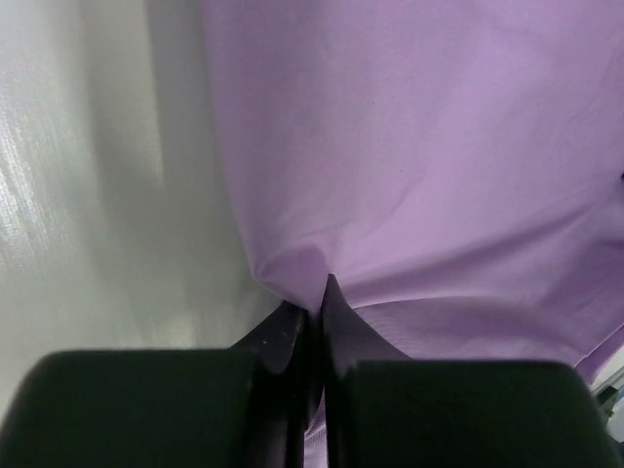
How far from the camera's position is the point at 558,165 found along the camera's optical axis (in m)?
0.22

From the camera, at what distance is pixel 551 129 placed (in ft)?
0.66

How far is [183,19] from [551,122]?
0.605 ft

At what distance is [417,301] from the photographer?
0.19m

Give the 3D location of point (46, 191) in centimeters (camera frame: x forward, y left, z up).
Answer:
(10.4, 7.4, 1.2)

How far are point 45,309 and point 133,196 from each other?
0.139 feet

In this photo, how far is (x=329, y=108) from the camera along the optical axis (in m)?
0.14

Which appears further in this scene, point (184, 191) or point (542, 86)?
point (542, 86)

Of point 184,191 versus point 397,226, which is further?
point 397,226

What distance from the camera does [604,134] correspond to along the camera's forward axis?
228 mm

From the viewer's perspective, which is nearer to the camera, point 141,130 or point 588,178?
point 141,130

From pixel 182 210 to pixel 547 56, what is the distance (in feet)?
0.58

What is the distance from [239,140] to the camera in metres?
0.12

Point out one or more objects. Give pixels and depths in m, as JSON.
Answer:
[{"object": "fabric", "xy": [409, 146], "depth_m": 0.156}]

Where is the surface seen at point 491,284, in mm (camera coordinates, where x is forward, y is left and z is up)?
(221, -101, -28)

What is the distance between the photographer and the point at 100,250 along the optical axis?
0.12 m

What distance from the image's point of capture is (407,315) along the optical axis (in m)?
0.19

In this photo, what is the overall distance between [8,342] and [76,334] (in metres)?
0.02
